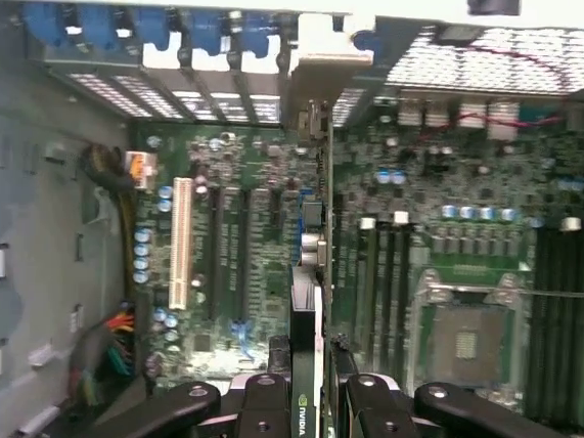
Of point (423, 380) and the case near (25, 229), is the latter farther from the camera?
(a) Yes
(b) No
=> b
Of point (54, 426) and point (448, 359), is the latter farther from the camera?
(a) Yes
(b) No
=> a
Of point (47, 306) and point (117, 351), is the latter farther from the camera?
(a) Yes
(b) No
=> a
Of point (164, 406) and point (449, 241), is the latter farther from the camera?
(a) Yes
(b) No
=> a
